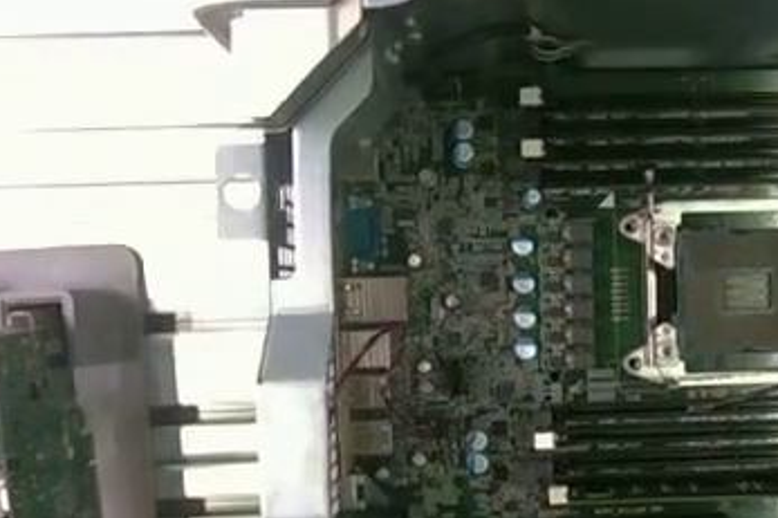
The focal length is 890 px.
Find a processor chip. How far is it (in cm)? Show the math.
Location: (749, 292)
Edge pixels: (746, 232), (746, 366)
Span in pixels = 366 - 232 = 134 px
Actual span ≈ 5.5 cm
Depth = focal length × actual span / span in pixels = 890 × 5.5 / 134 = 36.5 cm
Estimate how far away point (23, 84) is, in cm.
36.9
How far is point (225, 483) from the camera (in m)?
0.379
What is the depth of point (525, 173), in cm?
35.4
